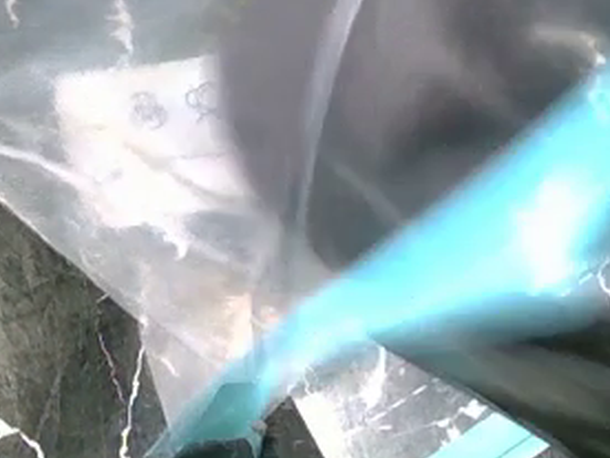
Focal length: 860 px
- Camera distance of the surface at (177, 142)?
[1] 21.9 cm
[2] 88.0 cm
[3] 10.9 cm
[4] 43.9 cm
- [1] 21.9 cm
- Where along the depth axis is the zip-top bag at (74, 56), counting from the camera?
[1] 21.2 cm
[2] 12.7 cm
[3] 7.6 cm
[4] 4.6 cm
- [1] 21.2 cm
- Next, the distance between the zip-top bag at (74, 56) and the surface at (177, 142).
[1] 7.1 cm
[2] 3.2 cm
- [2] 3.2 cm
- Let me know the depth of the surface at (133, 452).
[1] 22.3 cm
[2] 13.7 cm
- [1] 22.3 cm
